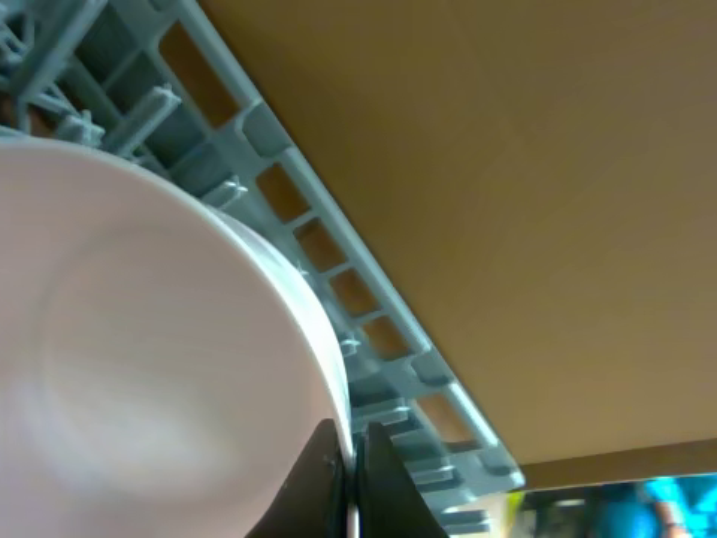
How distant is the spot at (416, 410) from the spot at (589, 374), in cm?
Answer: approx. 23.8 centimetres
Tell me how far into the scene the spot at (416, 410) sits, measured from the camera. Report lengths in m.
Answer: approx. 0.351 metres
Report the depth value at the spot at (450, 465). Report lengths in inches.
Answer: approx. 14.0 inches
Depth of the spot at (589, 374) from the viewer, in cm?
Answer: approx. 49.4 centimetres
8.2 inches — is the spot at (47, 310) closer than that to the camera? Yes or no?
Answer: yes
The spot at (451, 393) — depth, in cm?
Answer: approx. 34.8 centimetres
